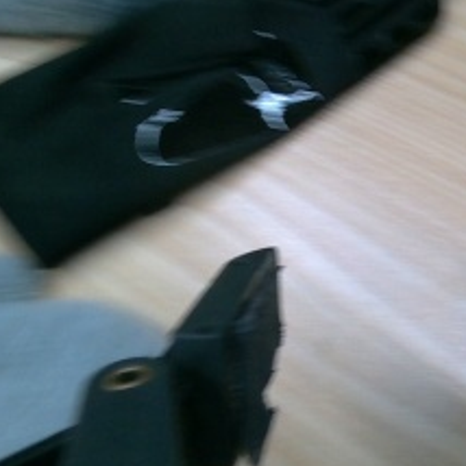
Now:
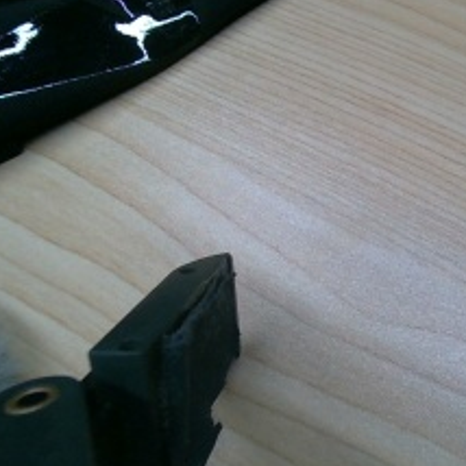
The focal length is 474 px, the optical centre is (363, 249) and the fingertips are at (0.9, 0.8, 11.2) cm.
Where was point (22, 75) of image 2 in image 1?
[175, 144]
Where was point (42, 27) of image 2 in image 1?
[192, 103]
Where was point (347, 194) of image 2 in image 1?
[441, 256]
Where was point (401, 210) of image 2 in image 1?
out of view
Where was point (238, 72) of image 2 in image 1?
[350, 145]
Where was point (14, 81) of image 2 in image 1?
[169, 149]
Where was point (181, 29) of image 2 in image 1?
[303, 106]
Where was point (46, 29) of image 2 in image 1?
[195, 105]
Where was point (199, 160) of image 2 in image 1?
[321, 219]
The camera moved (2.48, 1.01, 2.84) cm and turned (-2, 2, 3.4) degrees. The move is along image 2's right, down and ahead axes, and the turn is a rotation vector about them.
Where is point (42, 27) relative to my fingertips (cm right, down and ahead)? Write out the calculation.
Match in image 1: (192, 103)
Lens distortion: small
With the camera's turn undone = (192, 103) rotated by (2, -2, -3.4) degrees = (162, 94)
Shift in x = 162 - 42 = 120 px
Pixels from centre = 162 - 363 = -201 px
Depth = (focal length * move right - pixels from centre * move ahead) / shift = (474 * 2.48 - (-201) * 2.84) / 120 = (1175.52 - (-570.84)) / 120 = 1746.36 / 120 = 14.6 cm
Right of the camera = (x - centre x) * depth / focal length = (42 - 363) * 14.6 / 474 = -9.9 cm
Down from the camera = (y - centre y) * depth / focal length = (27 - 249) * 14.6 / 474 = -6.8 cm
From the fingertips = (right, down, depth) - fingertips = (-9.9, -6.8, 14.6) - (0.9, 0.8, 11.2) = (-10.8, -7.6, 3.4) cm
Between the fingers? no
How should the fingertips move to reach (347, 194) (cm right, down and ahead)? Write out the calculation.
Match in image 1: (441, 256)
Lens distortion: small
With the camera's turn undone = (441, 256) rotated by (2, -2, -3.4) degrees = (424, 235)
Shift in x = 424 - 347 = 77 px
Pixels from centre = 424 - 363 = 61 px
Depth = (focal length * move right - pixels from centre * move ahead) / shift = (474 * 2.48 - 61 * 2.84) / 77 = (1175.52 - 173.24) / 77 = 1002.28 / 77 = 13.0 cm
Right of the camera = (x - centre x) * depth / focal length = (347 - 363) * 13.0 / 474 = -0.4 cm
Down from the camera = (y - centre y) * depth / focal length = (194 - 249) * 13.0 / 474 = -1.5 cm
From the fingertips = (right, down, depth) - fingertips = (-0.4, -1.5, 13.0) - (0.9, 0.8, 11.2) = (-1.3, -2.3, 1.8) cm
Between the fingers? no
